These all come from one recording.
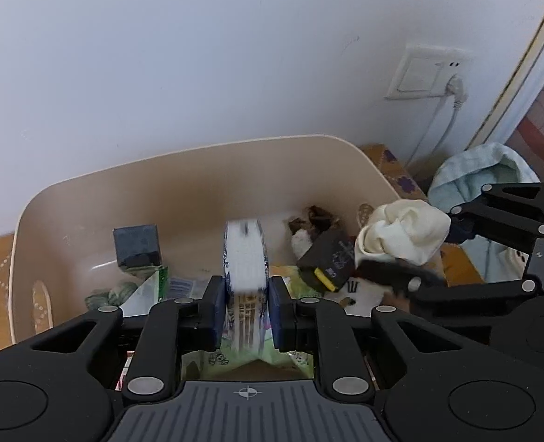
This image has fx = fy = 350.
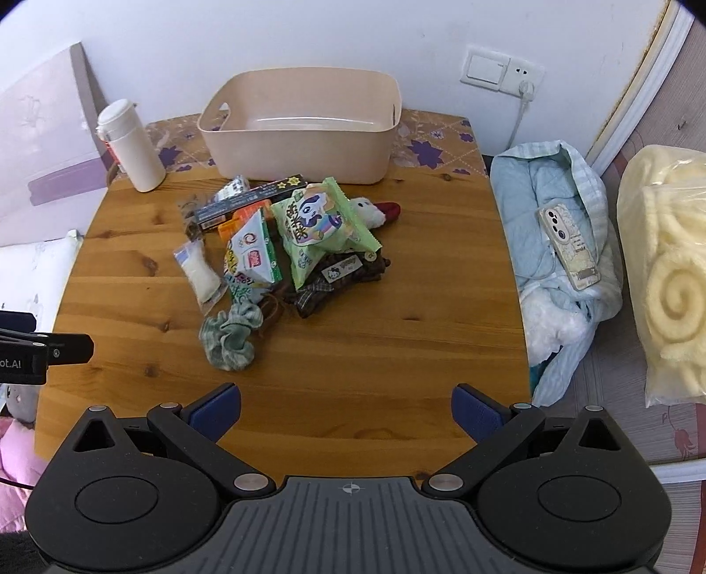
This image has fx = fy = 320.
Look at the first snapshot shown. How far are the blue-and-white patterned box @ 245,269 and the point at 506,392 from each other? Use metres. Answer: 0.106
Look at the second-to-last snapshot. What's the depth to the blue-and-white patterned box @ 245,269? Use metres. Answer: 0.139
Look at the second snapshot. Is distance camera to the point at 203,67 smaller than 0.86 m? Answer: yes
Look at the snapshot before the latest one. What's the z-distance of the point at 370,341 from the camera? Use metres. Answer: 0.092
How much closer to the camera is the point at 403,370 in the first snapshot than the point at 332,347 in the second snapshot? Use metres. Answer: 0.297
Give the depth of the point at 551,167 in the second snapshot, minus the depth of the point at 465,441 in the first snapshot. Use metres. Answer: 0.492
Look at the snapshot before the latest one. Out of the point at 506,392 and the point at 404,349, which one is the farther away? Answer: point at 404,349
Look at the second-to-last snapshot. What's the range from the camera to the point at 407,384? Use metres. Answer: 0.060
